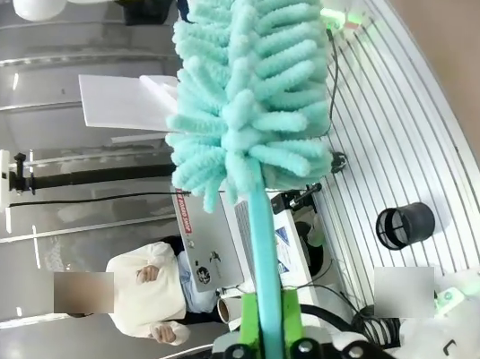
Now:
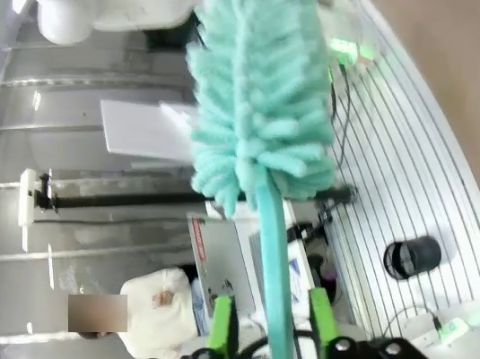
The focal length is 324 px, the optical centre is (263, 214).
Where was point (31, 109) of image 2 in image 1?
[9, 90]
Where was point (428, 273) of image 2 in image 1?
[421, 241]
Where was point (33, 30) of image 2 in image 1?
[9, 11]
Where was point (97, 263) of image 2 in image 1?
[82, 241]
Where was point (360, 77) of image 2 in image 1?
[347, 41]
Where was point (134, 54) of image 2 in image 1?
[112, 27]
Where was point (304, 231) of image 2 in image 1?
[292, 200]
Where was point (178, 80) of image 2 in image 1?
[158, 51]
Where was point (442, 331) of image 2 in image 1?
[438, 301]
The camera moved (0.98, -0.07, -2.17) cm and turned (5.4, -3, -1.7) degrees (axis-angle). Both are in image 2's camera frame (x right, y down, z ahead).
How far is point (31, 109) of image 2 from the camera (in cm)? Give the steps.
Same point in image 1: (9, 90)
Lens distortion: too large to triangulate
Estimated depth ~ 241.3 cm
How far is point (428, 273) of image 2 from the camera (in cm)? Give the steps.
Same point in image 1: (421, 241)
Lens distortion: too large to triangulate
Estimated depth ~ 61.4 cm
